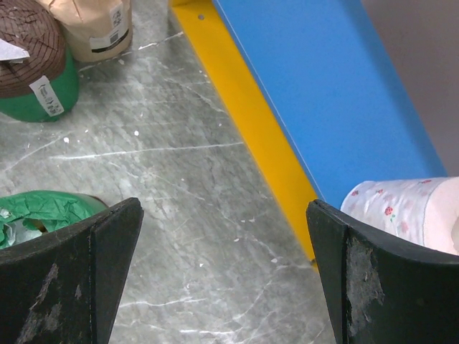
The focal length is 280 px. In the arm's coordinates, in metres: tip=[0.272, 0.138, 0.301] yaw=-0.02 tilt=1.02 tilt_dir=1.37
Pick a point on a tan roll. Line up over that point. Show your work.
Tan roll: pixel (96, 26)
Where the gripper would land: (178, 200)
Offset right in the picture ≈ -0.111 m
Offset up in the picture ≈ 0.203 m
Picture right, in the arm's axes = (cos(yaw), sin(yaw)) = (cos(-0.02), sin(-0.02)) = (1.000, -0.020)
Picture up, in the arm's axes = (-sin(yaw), cos(yaw)) = (0.020, 1.000)
Move = offset right * picture right + offset up * picture up = -0.111 * (1.000, -0.020) + 0.203 * (0.020, 1.000) = (-0.107, 0.205) m
Target = tip + move = (0.272, 0.138) + (-0.107, 0.205) = (0.165, 0.343) m
Distance to move = sqrt((-0.107)^2 + 0.205^2) = 0.231 m
Lined up to begin with (within 0.02 m)? 0.231 >= 0.02, so no
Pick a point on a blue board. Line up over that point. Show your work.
Blue board: pixel (318, 60)
Where the gripper would land: (178, 200)
Offset right in the picture ≈ 0.155 m
Offset up in the picture ≈ 0.176 m
Picture right, in the arm's axes = (cos(yaw), sin(yaw)) = (cos(-0.02), sin(-0.02)) = (1.000, -0.020)
Picture up, in the arm's axes = (-sin(yaw), cos(yaw)) = (0.020, 1.000)
Move = offset right * picture right + offset up * picture up = 0.155 * (1.000, -0.020) + 0.176 * (0.020, 1.000) = (0.159, 0.173) m
Target = tip + move = (0.272, 0.138) + (0.159, 0.173) = (0.431, 0.311) m
Distance to move = sqrt(0.159^2 + 0.173^2) = 0.235 m
Lined up to begin with (within 0.02 m)? 0.235 >= 0.02, so no
